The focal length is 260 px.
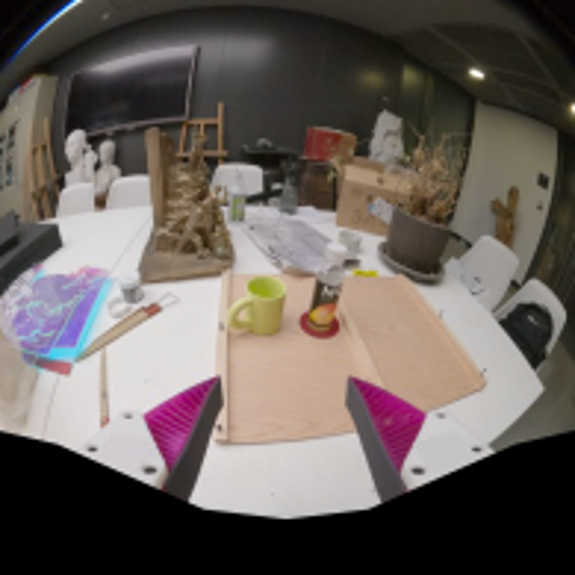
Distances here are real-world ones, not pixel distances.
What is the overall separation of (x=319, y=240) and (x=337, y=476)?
758 mm

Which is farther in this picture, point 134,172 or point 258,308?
point 134,172

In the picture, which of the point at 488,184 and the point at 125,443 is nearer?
the point at 125,443

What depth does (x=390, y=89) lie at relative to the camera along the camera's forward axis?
2107 mm

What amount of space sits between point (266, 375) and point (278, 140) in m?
2.476

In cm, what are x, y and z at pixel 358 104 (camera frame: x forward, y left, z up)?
(219.1, -76.9, 198.2)

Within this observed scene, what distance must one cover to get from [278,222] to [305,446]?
2.781 ft

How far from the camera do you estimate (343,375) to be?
1.485ft

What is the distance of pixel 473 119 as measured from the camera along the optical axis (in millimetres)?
2647

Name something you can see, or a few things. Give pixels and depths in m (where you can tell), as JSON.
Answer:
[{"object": "thin stick", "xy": [104, 384], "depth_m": 0.347}, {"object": "tan mat", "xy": [325, 370], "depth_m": 0.461}, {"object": "yellow-green mug", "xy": [260, 308], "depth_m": 0.472}, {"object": "wooden rack-like structure", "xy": [187, 207], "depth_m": 0.699}, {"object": "chair", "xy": [555, 305]}]

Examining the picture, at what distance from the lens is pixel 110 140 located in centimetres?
180.0

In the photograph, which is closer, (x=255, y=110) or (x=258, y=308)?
(x=258, y=308)

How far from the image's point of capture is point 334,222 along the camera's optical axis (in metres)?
1.157

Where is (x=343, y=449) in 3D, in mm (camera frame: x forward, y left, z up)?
(331, -86, -249)

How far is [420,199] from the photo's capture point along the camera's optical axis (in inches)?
28.16

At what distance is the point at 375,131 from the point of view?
2.038 meters

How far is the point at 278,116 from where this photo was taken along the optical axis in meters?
2.146

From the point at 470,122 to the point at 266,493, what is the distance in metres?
4.924
